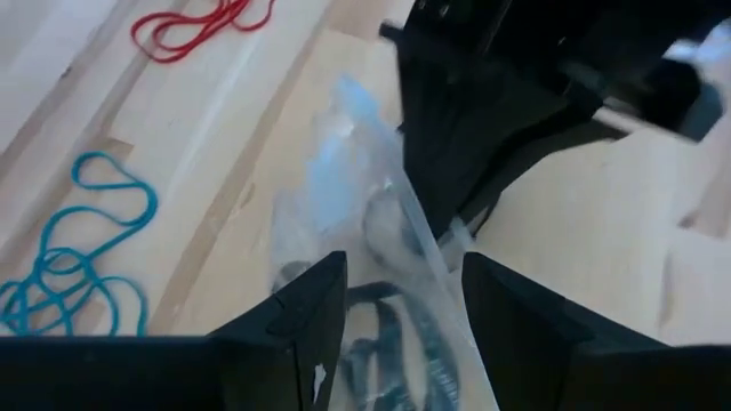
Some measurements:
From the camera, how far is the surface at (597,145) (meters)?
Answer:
0.25 m
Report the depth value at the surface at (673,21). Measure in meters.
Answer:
0.10 m
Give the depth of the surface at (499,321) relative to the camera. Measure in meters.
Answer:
0.08 m
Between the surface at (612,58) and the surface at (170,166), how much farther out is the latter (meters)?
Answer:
0.15 m
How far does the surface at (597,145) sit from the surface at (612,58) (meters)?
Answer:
0.16 m
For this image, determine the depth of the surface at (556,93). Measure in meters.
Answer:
0.10 m
